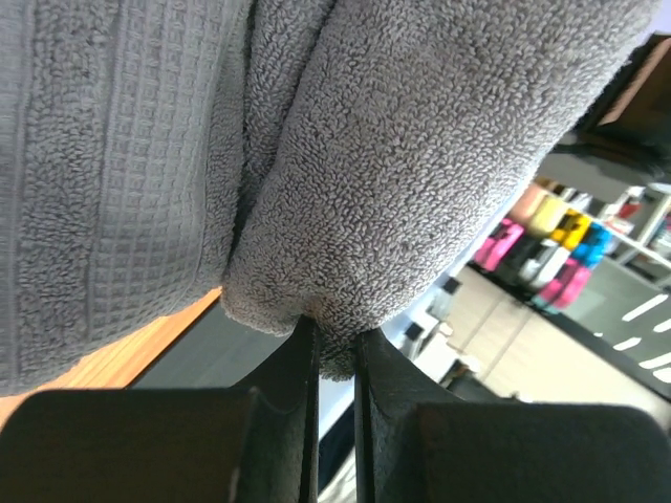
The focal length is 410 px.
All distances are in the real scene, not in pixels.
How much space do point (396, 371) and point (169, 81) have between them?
0.079 metres

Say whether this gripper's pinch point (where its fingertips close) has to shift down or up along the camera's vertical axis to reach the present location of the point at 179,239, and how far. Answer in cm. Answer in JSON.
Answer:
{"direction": "up", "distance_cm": 2.4}

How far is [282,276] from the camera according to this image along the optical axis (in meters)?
0.112

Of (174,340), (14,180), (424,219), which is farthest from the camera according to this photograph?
(174,340)

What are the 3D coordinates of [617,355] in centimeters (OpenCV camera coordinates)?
(234.8, 86.7, 346.0)

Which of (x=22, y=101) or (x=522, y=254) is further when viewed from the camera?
(x=522, y=254)

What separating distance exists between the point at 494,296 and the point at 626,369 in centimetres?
122.9

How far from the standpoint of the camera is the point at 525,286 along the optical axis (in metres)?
3.518

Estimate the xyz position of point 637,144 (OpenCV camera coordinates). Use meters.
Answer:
(0.184, -0.069, 0.252)

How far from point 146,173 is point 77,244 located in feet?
0.070

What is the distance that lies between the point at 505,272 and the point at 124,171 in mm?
3779

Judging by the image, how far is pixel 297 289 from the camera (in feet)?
0.374

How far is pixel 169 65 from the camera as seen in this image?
87mm

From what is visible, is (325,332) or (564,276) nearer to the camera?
(325,332)

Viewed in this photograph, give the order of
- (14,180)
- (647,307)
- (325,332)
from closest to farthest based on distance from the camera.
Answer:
(14,180)
(325,332)
(647,307)

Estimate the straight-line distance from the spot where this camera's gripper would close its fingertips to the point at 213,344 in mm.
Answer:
95

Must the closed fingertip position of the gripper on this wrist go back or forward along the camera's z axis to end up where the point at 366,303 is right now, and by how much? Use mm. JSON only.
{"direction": "back", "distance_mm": 38}

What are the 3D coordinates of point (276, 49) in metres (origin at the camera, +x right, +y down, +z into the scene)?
(-0.015, -0.047, 0.094)

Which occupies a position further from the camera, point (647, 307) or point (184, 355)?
point (647, 307)

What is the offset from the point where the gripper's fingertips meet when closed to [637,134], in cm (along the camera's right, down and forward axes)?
(18.1, -9.4, 9.7)

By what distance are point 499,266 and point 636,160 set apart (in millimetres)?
3549

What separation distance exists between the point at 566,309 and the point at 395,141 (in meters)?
3.999

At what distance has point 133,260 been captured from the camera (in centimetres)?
10.0

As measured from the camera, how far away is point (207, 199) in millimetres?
107

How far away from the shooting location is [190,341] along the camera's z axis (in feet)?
0.635

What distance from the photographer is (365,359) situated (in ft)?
0.305

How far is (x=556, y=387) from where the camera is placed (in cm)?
339.1
